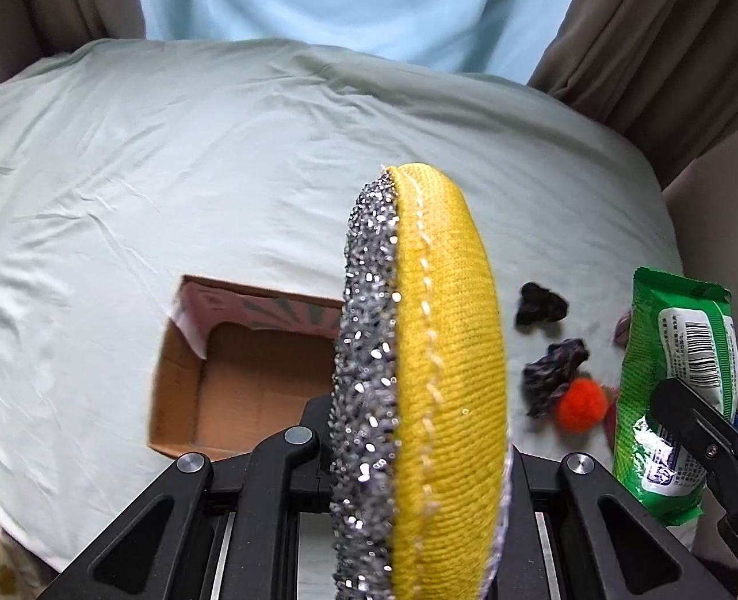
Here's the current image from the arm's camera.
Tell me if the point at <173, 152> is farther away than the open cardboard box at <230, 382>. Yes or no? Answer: Yes.
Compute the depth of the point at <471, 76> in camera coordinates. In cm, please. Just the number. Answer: 69.1
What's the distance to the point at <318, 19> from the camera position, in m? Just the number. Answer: 0.669
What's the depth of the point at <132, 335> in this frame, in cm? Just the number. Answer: 38.4
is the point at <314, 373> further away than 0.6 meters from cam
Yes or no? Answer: No.
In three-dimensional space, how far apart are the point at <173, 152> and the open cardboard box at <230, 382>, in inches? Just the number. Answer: 16.1
